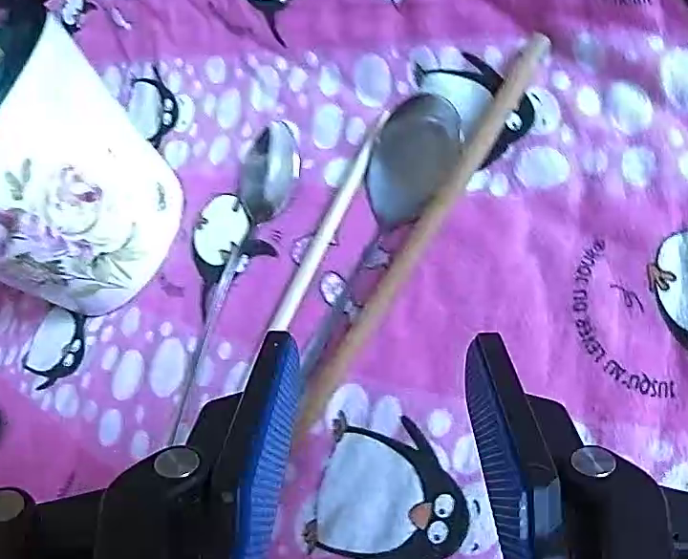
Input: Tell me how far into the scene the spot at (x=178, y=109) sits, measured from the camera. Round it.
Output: Roughly 31 cm
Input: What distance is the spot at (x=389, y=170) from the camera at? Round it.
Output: Roughly 22 cm
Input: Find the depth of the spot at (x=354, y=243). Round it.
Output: Roughly 22 cm
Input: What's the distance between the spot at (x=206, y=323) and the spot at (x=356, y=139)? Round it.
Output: Roughly 10 cm
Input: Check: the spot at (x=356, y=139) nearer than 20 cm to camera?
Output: No
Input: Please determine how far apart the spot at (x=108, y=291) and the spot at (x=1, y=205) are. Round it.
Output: Roughly 7 cm
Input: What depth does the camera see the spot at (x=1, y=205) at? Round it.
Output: Roughly 19 cm
